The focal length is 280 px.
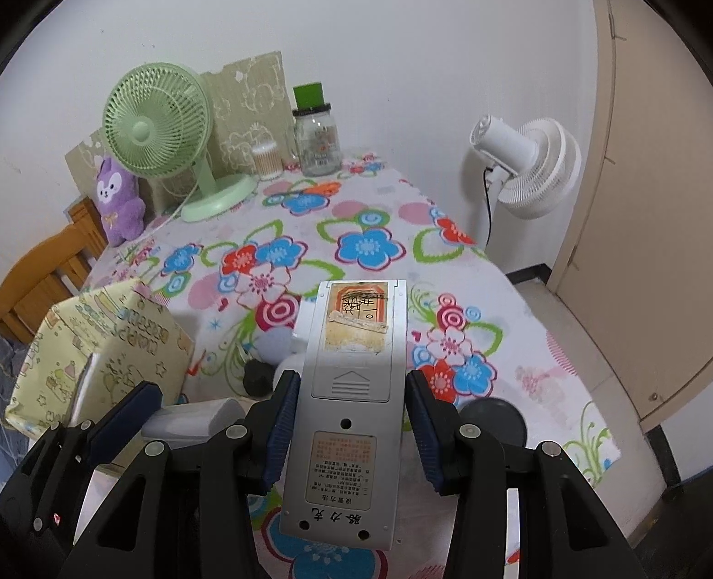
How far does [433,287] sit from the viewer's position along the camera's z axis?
0.895ft

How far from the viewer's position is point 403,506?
13.9 centimetres

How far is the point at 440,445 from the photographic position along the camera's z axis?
0.070 metres

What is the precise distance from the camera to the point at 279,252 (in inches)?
13.58

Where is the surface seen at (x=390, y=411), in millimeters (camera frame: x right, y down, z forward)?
(13, 46, 99)

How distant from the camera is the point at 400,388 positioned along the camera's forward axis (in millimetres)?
103

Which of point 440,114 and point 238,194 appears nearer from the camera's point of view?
point 238,194

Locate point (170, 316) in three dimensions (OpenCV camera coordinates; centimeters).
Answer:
(-16.8, 2.2, 21.5)

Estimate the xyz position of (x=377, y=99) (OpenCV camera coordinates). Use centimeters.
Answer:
(5.0, -44.8, 55.3)

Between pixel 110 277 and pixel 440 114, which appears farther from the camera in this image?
pixel 440 114

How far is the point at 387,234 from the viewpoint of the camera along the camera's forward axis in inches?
13.63

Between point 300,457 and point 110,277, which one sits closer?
point 300,457

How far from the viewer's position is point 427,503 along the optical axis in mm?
138

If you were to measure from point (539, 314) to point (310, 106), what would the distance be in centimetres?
122.4

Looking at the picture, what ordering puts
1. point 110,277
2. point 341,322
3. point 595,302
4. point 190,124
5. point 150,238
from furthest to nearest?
point 595,302 → point 150,238 → point 110,277 → point 190,124 → point 341,322

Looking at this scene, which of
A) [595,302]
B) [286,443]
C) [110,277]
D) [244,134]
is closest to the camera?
[286,443]

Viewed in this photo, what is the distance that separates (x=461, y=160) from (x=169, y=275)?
76.5 centimetres

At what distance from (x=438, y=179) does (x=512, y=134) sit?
0.271 m

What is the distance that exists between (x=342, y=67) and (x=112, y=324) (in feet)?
2.078

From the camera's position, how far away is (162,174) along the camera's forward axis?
376 mm

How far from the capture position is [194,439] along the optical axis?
3.59 inches

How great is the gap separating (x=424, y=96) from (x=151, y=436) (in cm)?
77.0

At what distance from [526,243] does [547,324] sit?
1.232 ft
